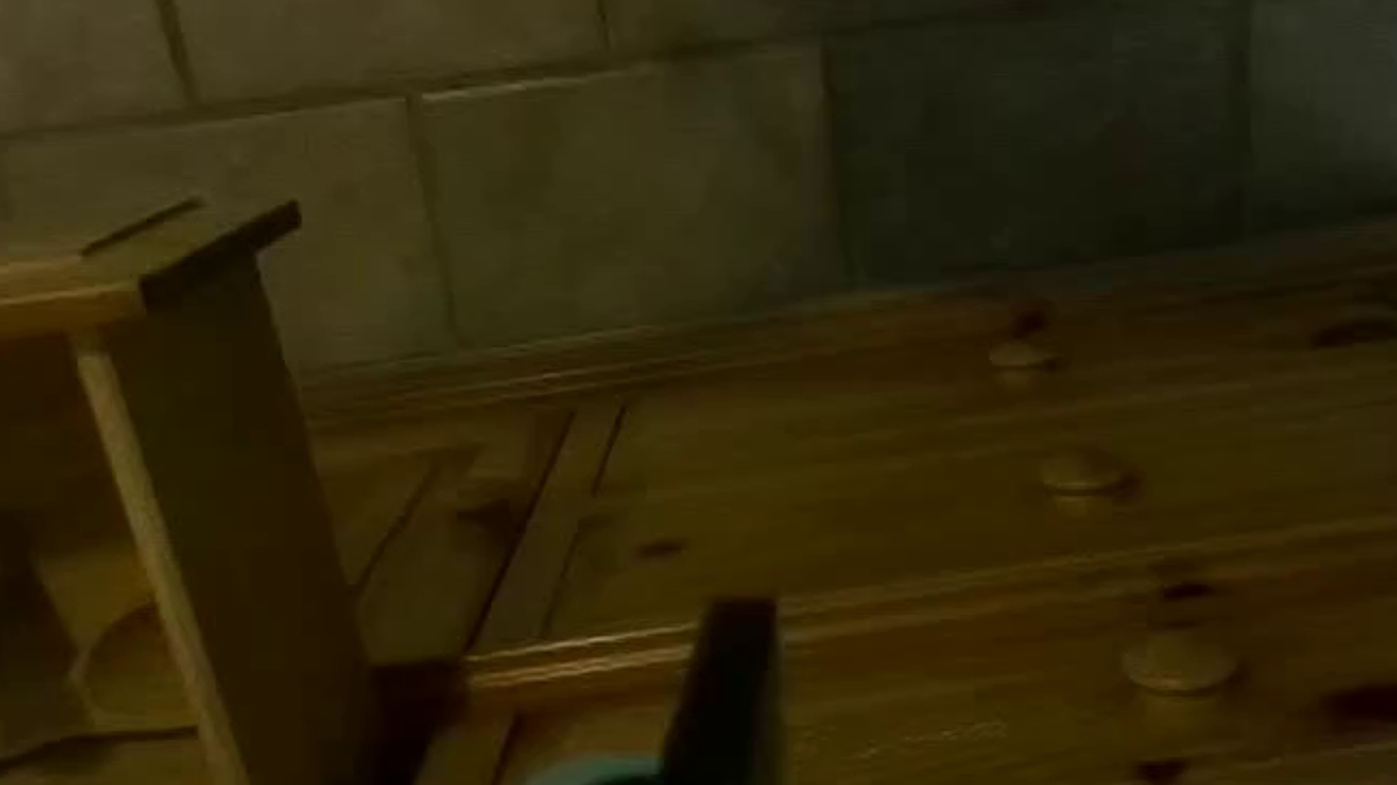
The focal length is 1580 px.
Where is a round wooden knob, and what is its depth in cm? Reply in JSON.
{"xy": [1178, 665], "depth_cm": 60.9}
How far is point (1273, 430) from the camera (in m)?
0.863
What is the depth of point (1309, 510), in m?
0.755
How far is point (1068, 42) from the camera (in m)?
1.184
